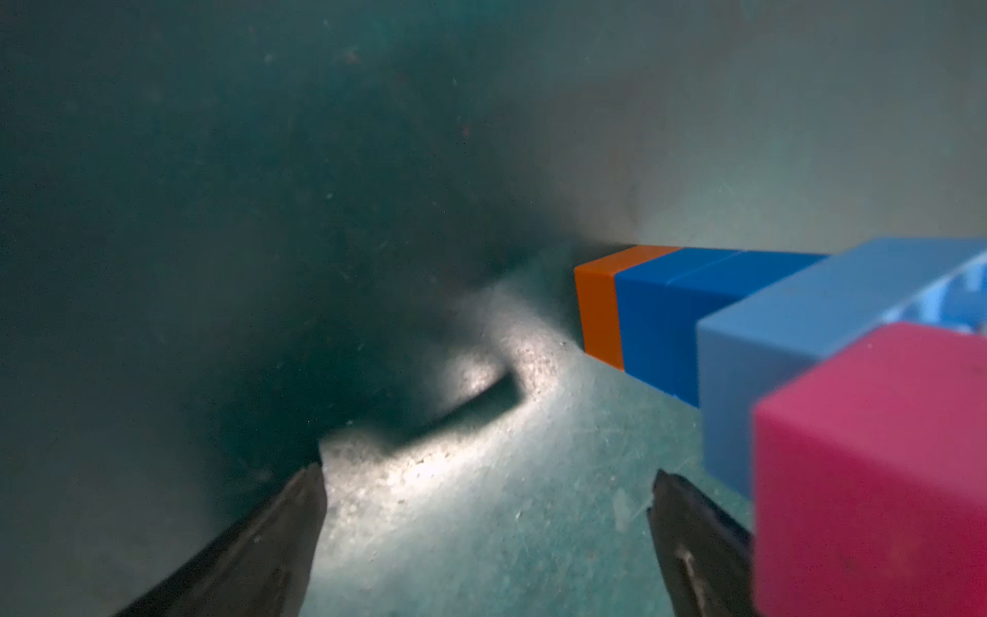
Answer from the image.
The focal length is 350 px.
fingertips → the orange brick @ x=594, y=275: 2.7 inches
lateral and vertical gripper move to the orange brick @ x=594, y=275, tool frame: right: 1.3 inches, up: 1.8 inches
